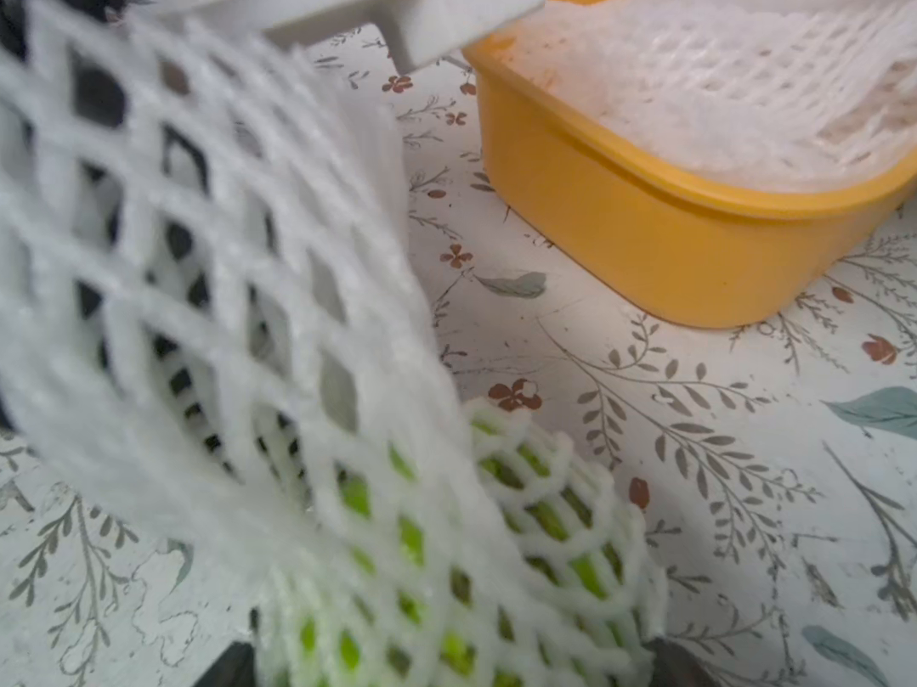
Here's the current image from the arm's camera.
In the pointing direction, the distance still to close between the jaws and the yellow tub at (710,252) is 10 centimeters.
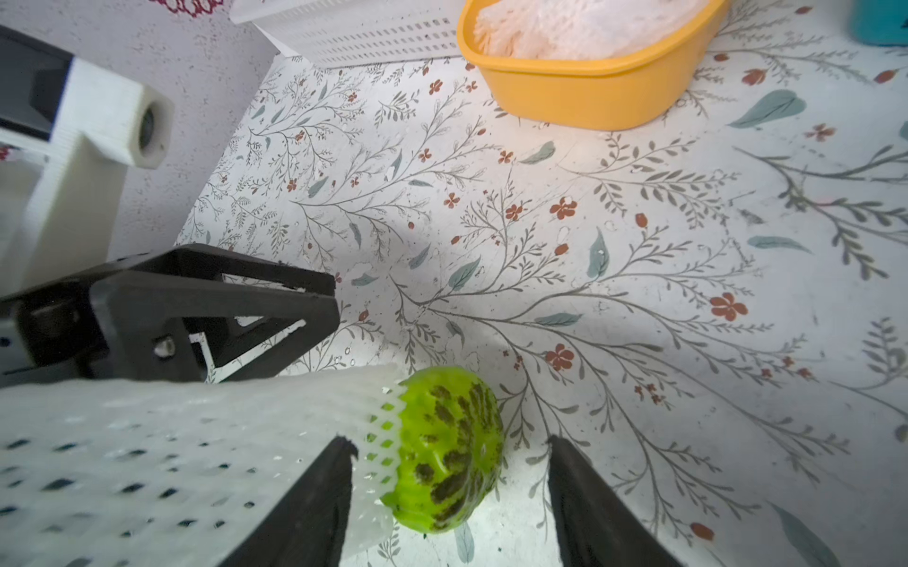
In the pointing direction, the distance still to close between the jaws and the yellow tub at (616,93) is 15 centimeters.
